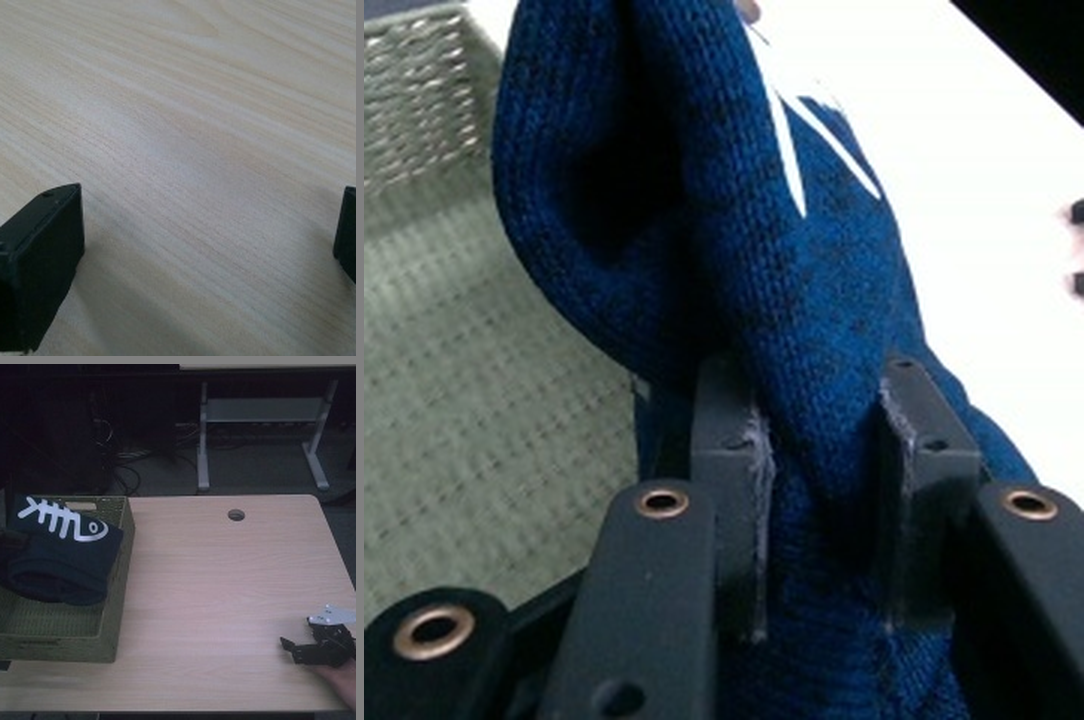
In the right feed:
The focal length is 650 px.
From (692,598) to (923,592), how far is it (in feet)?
0.123

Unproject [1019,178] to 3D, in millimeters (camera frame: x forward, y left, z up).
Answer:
(597, -277, 170)

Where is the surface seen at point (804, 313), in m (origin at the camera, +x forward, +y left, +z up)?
(0.086, -0.011, 0.006)

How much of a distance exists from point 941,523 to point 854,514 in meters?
0.014

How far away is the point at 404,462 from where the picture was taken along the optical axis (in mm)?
347

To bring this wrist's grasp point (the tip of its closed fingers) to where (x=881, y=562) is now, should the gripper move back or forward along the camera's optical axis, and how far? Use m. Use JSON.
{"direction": "back", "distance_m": 0.026}

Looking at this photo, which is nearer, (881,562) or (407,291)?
(881,562)

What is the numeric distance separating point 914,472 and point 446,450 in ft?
1.083

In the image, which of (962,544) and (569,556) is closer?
(962,544)

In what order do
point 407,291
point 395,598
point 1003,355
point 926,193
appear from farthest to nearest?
point 926,193 > point 1003,355 > point 407,291 > point 395,598

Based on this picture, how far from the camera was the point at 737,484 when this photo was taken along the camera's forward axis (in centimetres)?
7.8

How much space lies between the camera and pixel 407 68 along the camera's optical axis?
0.349 m

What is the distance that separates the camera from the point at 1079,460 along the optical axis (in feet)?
1.558

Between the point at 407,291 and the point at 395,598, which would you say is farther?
the point at 407,291

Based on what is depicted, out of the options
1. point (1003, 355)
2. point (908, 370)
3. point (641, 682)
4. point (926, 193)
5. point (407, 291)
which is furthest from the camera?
point (926, 193)

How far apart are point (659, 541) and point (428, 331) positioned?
0.358 meters

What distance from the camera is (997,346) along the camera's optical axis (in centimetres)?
50.0

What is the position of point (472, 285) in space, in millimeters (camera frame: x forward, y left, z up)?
(400, 152, 45)

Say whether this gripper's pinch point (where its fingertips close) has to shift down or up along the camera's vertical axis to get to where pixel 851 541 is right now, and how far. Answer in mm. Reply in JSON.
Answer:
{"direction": "down", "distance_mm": 19}

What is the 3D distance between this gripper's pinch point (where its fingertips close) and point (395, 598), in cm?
29.2

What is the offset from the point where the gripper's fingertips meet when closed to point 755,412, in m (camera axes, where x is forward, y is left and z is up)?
(-0.025, 0.010, -0.001)

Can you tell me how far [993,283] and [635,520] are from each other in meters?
0.521

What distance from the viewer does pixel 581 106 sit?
0.296 ft

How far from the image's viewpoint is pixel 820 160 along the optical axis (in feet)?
0.417

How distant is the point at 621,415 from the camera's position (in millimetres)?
389

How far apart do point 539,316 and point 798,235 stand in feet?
1.114

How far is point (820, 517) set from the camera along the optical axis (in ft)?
0.297
